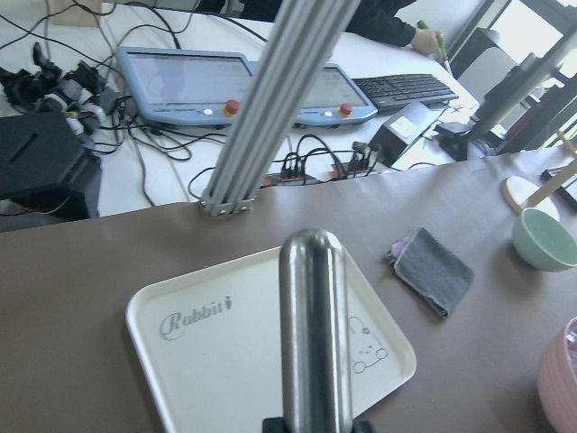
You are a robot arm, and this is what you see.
- viewer distance to point 485,263: 685 millimeters.
- point 118,237 vs point 370,58 closest: Point 118,237.
- point 485,263 → point 265,324 length: 409 millimeters.
- point 276,284–point 118,237 distance: 190 millimeters.
